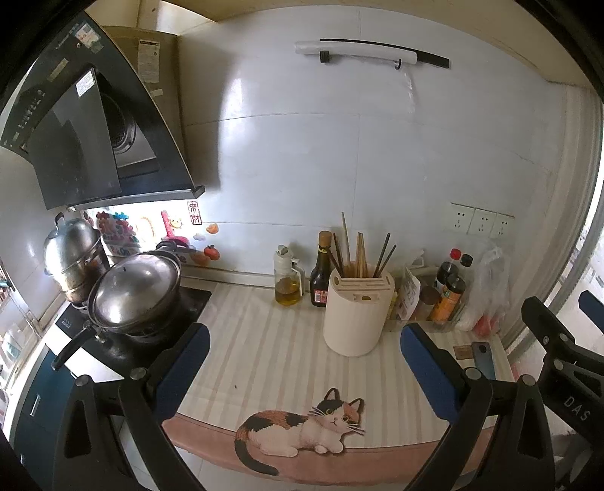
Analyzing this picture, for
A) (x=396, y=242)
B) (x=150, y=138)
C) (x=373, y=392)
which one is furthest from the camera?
(x=396, y=242)

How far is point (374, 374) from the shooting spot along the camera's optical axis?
502 millimetres

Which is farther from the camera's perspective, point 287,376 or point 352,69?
point 287,376

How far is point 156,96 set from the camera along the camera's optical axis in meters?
0.32

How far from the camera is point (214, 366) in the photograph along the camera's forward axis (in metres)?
0.50

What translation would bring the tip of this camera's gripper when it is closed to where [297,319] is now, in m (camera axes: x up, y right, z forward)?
(-0.126, -0.014, 0.504)

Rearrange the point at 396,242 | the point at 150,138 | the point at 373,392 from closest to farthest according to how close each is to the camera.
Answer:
the point at 150,138
the point at 373,392
the point at 396,242

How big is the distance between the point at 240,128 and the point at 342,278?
1.396ft

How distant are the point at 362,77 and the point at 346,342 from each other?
60.8cm

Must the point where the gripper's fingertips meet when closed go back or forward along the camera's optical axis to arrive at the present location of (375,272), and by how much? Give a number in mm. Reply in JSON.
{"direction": "forward", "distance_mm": 382}

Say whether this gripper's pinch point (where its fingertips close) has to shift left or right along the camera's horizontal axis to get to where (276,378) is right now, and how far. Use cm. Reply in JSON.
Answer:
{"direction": "left", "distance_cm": 6.2}

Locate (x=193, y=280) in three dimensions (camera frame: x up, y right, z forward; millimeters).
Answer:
(-61, -393, 758)

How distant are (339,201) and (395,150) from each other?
0.635ft

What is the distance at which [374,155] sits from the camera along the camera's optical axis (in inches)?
18.54

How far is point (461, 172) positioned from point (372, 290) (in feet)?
1.28

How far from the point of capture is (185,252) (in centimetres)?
71.2

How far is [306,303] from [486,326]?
58.5cm

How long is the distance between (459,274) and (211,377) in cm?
69.3

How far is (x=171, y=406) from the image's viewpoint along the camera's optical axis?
0.07m

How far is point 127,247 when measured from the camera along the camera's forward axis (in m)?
0.74

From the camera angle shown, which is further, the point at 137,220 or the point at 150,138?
the point at 137,220

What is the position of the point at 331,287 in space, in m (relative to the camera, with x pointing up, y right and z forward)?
(-0.051, 0.062, 0.477)

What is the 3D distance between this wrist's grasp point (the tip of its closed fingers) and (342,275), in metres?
0.40

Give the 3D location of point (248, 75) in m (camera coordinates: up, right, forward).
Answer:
(0.424, -0.122, 0.376)

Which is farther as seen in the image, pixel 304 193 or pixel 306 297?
pixel 306 297

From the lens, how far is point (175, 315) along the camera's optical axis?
620 mm

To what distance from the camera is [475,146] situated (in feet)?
1.30
